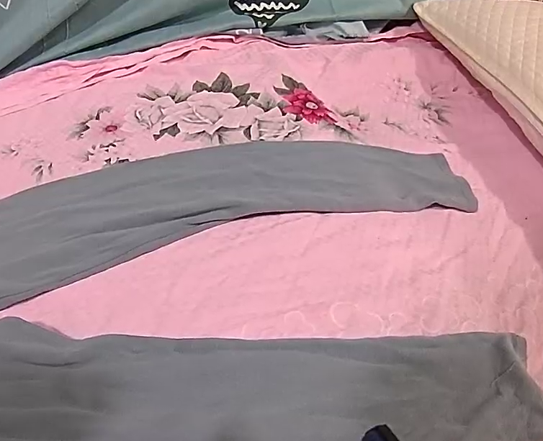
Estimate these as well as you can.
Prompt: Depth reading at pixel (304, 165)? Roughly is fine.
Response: 19 inches

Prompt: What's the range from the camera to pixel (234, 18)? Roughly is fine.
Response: 27 inches

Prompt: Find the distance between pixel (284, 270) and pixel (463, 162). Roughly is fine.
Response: 12 inches

